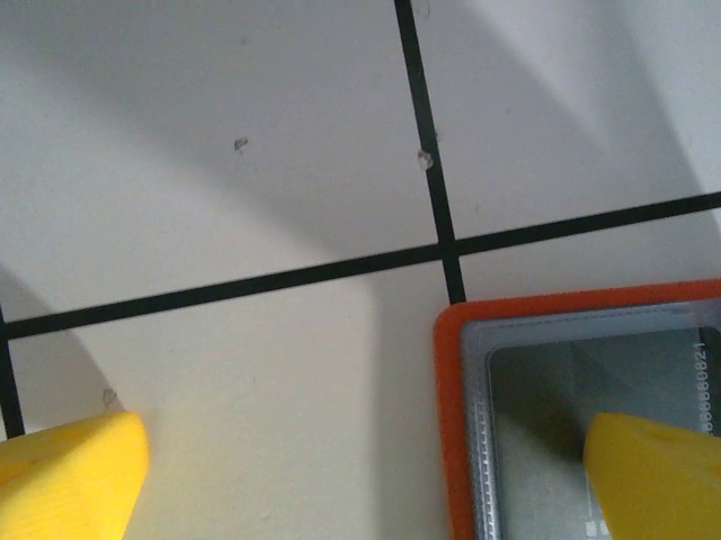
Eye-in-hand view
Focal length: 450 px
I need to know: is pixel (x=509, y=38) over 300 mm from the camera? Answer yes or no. No.
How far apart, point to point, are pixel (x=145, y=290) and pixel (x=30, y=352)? Approximately 28 mm.
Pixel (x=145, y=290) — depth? Approximately 97 mm.
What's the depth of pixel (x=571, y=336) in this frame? Approximately 100 mm.
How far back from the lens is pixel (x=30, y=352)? Approximately 95 mm.
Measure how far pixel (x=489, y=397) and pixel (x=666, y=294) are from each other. Approximately 49 mm.
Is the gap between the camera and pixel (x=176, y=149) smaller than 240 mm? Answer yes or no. Yes.
